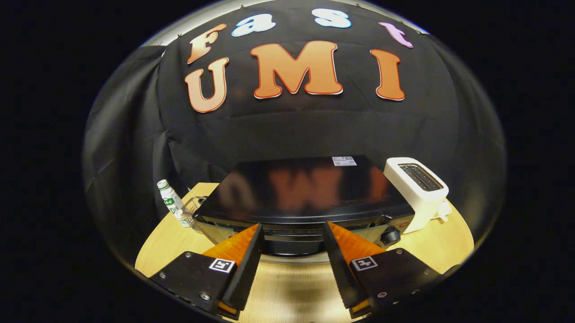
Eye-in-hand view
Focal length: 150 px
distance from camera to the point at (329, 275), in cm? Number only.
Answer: 21.0
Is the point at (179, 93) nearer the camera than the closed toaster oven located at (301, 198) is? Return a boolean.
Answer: False
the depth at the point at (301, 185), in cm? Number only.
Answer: 22.2
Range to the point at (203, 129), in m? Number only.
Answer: 0.630
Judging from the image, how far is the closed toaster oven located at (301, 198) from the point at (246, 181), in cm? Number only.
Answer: 10.9
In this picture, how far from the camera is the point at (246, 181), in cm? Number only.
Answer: 24.9
